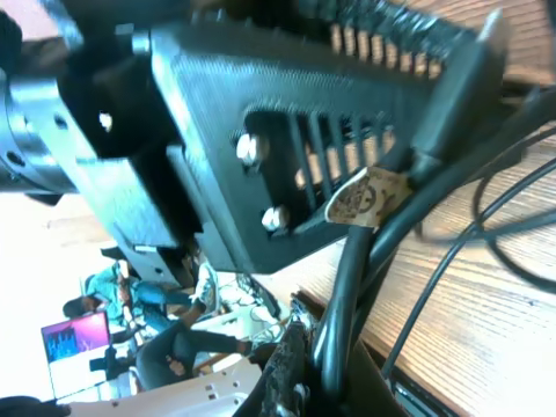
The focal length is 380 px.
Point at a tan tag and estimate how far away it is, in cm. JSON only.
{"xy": [364, 198], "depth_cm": 8.1}
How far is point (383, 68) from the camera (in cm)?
7.9
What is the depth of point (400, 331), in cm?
47.3
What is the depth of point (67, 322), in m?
2.452
